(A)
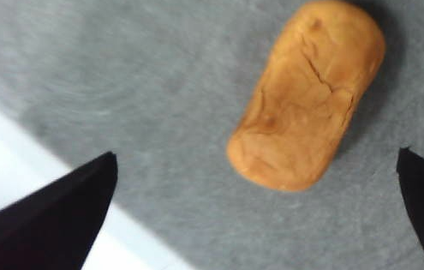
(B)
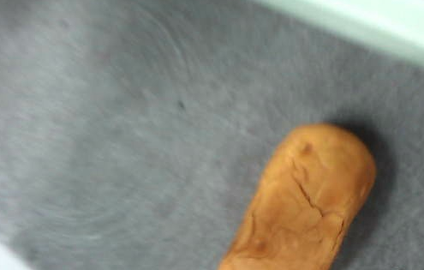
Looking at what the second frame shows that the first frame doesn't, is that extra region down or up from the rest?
Up.

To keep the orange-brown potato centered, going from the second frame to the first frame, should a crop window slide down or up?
Up.

